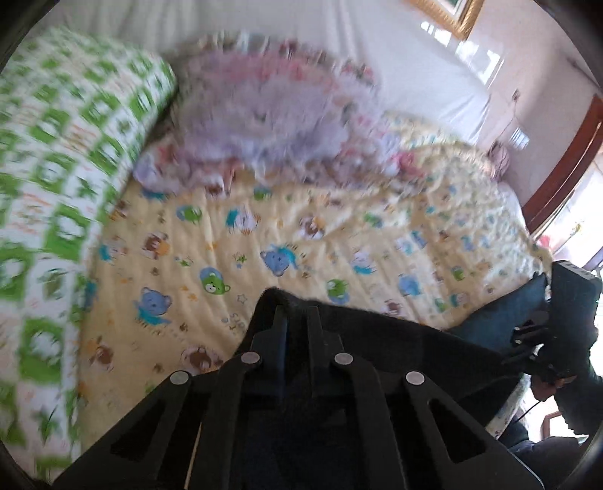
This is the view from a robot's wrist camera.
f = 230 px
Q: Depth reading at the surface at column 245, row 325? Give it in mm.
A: approx. 183 mm
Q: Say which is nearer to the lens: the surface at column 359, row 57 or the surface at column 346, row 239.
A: the surface at column 346, row 239
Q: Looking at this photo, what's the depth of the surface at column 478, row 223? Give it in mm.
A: approx. 375 mm
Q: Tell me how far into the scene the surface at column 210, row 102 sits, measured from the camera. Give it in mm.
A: approx. 238 mm
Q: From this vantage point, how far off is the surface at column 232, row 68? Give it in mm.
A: approx. 254 mm
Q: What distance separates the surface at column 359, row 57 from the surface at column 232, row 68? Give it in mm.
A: approx. 283 mm
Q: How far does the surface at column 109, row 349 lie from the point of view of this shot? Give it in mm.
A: approx. 132 mm
